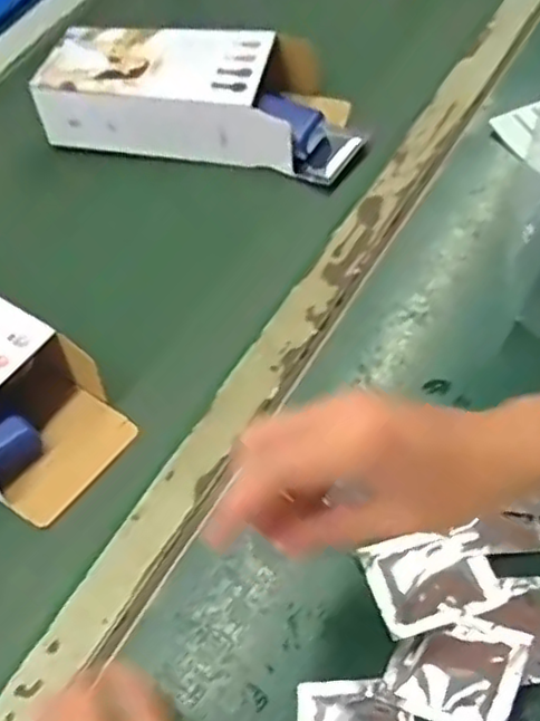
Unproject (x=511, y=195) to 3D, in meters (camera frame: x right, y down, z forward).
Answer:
(0.190, -0.125, 0.582)

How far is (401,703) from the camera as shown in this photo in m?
0.360

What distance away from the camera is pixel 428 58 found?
0.944 meters

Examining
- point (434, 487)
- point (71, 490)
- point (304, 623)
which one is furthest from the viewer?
point (71, 490)

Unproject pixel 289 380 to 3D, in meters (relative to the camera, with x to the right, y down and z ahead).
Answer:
(0.015, 0.016, 0.506)

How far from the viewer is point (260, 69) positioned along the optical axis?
2.127 feet

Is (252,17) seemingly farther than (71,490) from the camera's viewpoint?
Yes

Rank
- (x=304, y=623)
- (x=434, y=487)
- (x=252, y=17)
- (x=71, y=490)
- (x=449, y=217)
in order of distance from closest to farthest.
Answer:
(x=434, y=487) → (x=304, y=623) → (x=71, y=490) → (x=449, y=217) → (x=252, y=17)

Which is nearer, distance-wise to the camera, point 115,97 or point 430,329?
point 430,329

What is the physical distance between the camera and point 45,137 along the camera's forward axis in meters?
0.698

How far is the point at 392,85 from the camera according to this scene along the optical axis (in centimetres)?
94.1

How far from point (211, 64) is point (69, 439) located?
339 mm

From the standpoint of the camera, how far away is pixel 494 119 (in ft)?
2.077

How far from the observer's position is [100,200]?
688 mm

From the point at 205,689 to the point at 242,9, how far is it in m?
0.739

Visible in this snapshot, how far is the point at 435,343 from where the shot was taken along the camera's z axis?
51.1cm

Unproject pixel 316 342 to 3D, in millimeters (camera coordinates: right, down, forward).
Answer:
(34, -10, 526)

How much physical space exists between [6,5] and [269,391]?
1.830 feet

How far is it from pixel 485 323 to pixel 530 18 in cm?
37.6

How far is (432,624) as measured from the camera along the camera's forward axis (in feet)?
1.250

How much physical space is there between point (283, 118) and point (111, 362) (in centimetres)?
26.8

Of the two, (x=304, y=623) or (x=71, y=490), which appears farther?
(x=71, y=490)

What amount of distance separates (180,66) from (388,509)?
477 millimetres
